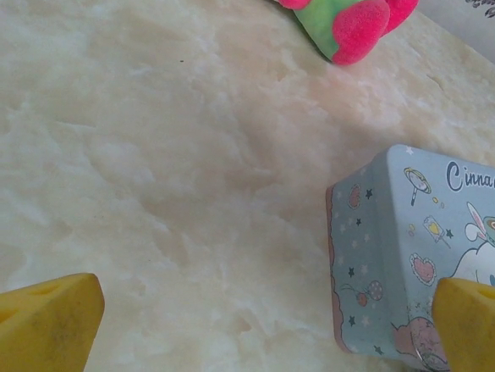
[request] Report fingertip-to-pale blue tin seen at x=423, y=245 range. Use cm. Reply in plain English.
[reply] Looks like 13.4 cm.
